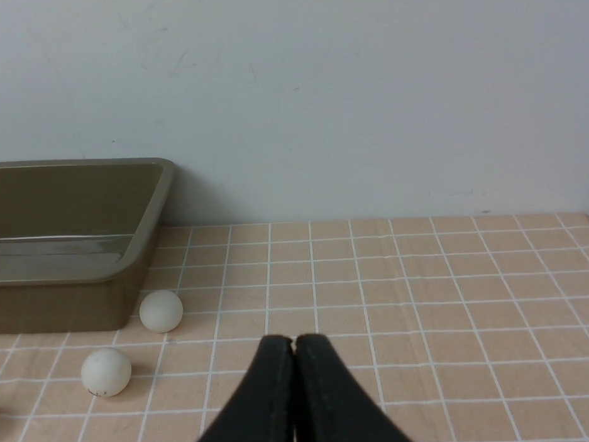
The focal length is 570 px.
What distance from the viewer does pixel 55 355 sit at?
51.8cm

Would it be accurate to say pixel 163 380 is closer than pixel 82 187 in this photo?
Yes

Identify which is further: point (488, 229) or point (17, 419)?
point (488, 229)

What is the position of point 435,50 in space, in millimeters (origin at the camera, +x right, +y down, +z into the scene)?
(142, -172, 585)

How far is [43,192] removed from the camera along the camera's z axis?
66.0cm

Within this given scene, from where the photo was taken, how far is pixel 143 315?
1.713 feet

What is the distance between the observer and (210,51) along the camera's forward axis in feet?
1.94

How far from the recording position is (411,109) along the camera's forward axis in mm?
620

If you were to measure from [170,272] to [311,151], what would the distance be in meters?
0.21

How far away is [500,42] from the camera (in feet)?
1.90

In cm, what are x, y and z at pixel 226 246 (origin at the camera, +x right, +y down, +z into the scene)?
(-7.9, 2.9, 65.7)

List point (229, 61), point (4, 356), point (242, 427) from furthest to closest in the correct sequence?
point (229, 61) → point (4, 356) → point (242, 427)

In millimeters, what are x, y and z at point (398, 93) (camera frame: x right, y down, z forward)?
(110, -135, 611)

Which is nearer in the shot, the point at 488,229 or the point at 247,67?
the point at 247,67

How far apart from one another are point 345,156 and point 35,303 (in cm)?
35.7

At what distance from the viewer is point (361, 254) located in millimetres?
628

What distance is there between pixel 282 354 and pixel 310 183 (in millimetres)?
573

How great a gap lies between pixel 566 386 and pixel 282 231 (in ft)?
1.11

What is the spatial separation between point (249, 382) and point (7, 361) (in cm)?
50.3

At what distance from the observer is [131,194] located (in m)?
0.66

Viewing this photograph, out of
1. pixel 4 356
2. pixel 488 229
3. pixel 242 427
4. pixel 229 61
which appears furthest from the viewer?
pixel 488 229

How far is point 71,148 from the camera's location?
0.66m

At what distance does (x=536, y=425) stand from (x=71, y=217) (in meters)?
0.53
